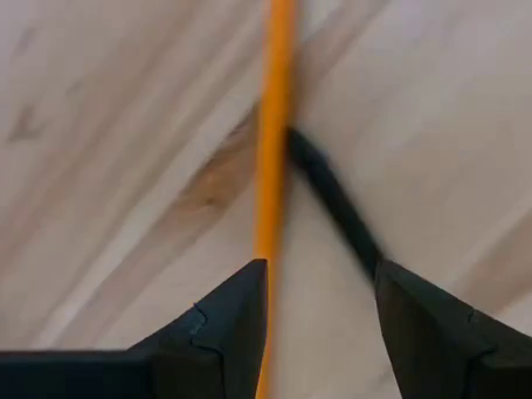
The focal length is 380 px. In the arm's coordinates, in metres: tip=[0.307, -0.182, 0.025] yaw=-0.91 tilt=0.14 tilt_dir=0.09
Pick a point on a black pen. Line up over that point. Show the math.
Black pen: pixel (338, 211)
Spot straight below the gripper: (315, 252)
Offset right in the image ≈ 0.007 m
Offset up in the image ≈ 0.015 m
Image right, in the arm's axes = (cos(yaw), sin(yaw)) = (cos(-0.91), sin(-0.91)) = (0.614, -0.790)
Image up, in the arm's axes = (-sin(yaw), cos(yaw)) = (0.790, 0.614)
Move = offset right × image right + offset up × image up = 0.007 × (0.614, -0.790) + 0.015 × (0.790, 0.614) = (0.016, 0.004) m
Target = tip + move = (0.307, -0.182) + (0.016, 0.004) = (0.323, -0.178) m
Length of the move = √(0.016² + 0.004²) = 0.016 m
Lined up before moving (within 0.02 m)? 0.016 < 0.02, so yes
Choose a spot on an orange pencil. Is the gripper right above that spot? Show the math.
Orange pencil: pixel (271, 176)
Spot straight below the gripper: (315, 252)
Offset right in the image ≈ -0.016 m
Offset up in the image ≈ 0.027 m
Image right, in the arm's axes = (cos(yaw), sin(yaw)) = (cos(-0.91), sin(-0.91)) = (0.614, -0.790)
Image up, in the arm's axes = (-sin(yaw), cos(yaw)) = (0.790, 0.614)
Move = offset right × image right + offset up × image up = -0.016 × (0.614, -0.790) + 0.027 × (0.790, 0.614) = (0.012, 0.029) m
Target = tip + move = (0.307, -0.182) + (0.012, 0.029) = (0.319, -0.153) m
Length of the move = √(0.012² + 0.029²) = 0.031 m
Lined up (within 0.02 m)? 0.031 ≥ 0.02, so no
